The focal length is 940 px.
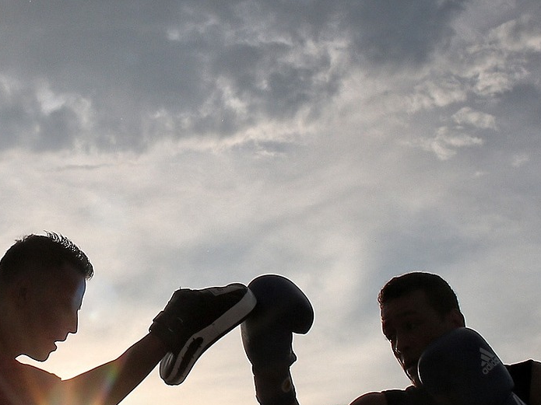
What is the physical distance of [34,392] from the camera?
3122 millimetres

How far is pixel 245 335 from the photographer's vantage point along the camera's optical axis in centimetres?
388

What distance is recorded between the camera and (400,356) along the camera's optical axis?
12.2ft

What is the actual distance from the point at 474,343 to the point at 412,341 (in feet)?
1.91

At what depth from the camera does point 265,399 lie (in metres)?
3.76

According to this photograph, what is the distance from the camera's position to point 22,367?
10.2 feet

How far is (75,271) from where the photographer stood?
3410 millimetres

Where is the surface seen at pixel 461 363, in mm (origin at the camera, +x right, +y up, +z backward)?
(616, -524, -3053)

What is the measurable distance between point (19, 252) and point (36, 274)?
0.44ft

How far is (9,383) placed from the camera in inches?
120

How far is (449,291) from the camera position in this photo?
377cm

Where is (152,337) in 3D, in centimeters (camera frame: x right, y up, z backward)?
(-44, -51, -348)

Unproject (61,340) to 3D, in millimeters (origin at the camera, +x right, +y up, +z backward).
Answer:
(-759, -504, -3367)

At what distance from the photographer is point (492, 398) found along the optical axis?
297 centimetres
